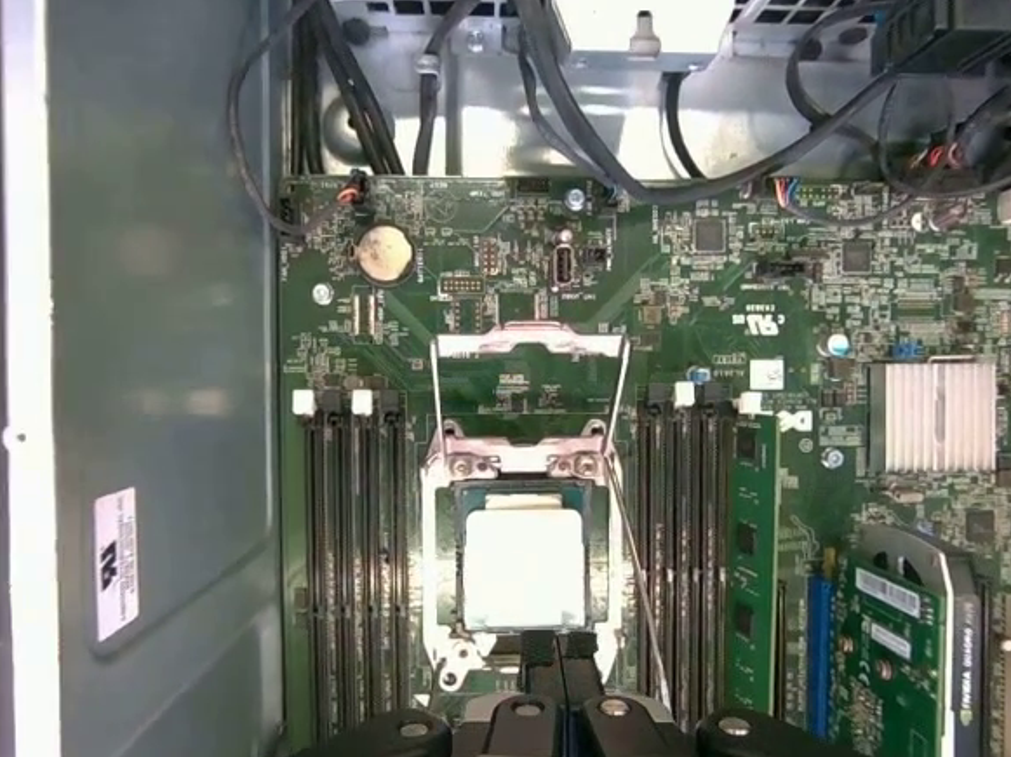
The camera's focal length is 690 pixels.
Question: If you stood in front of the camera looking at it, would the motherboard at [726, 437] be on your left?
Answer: yes

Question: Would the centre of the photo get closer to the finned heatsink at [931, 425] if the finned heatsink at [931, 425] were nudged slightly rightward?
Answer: no

